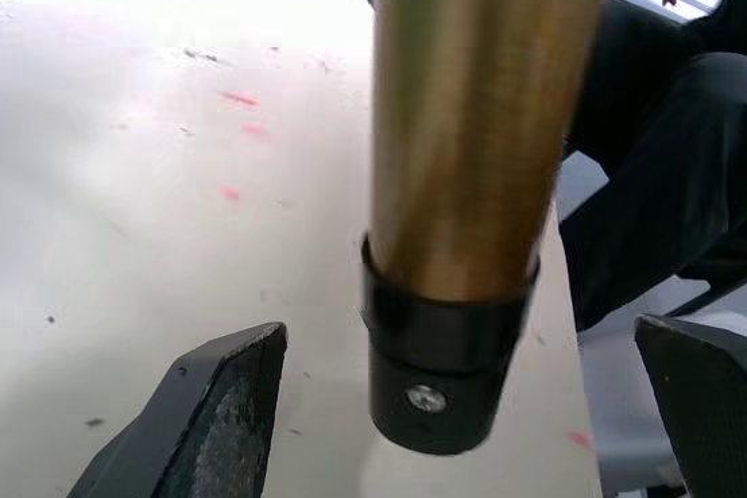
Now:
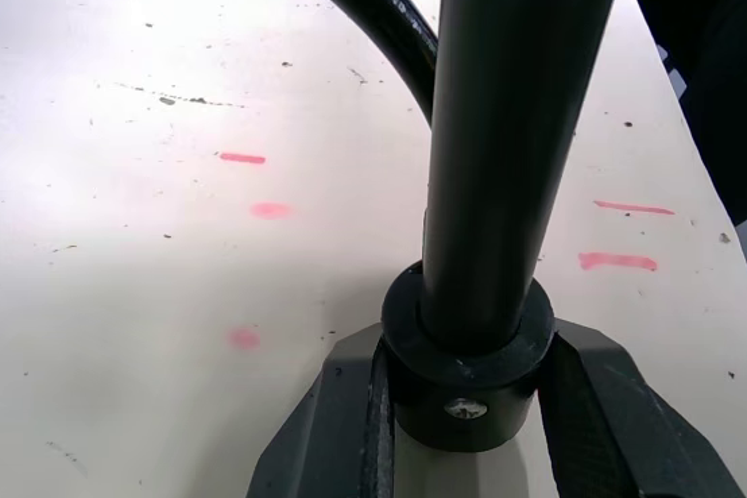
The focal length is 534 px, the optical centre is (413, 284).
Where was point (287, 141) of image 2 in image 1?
[271, 116]
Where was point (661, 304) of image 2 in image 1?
hidden
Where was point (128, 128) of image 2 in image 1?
[161, 88]
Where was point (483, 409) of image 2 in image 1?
on the gripper
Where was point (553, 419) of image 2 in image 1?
on the gripper
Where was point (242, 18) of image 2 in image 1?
[245, 32]
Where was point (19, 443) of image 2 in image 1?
[90, 249]
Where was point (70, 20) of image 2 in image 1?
[122, 11]
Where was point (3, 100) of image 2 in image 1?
[74, 54]
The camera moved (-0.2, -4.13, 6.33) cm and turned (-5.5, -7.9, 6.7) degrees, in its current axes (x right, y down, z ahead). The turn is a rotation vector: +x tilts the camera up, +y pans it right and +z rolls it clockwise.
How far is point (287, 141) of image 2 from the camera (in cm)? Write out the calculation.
Match in image 1: (271, 116)
Lens distortion: small
Without the rotation = (271, 116) rotated by (5.5, 7.9, -6.7) degrees = (322, 78)
Parallax in y = 78 - 141 = -63 px
Pixels from centre = 78 - 284 = -206 px
Depth = (focal length * move down - pixels from centre * move ahead) / parallax = (534 * (-4.13) - (-206) * 6.33) / (-63) = (-2205.42 - (-1303.98)) / (-63) = -901.44 / (-63) = 14.3 cm
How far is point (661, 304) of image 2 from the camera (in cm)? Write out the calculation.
Match in image 1: hidden, so can't triangulate
Estimated depth ~ 13.0 cm
